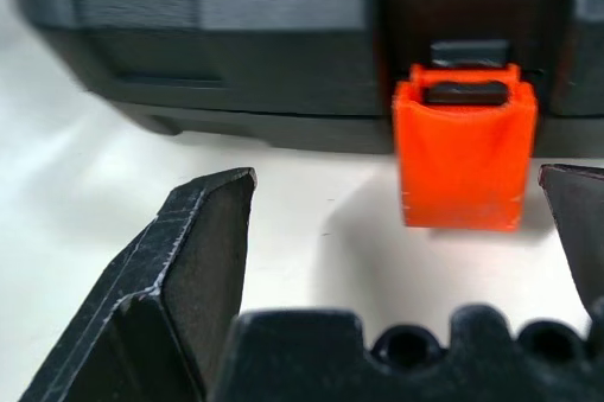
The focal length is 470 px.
- For my lab report, what is the width of the latch at (464, 160)? A rough figure will do.
- That'd be about 0.03 m.
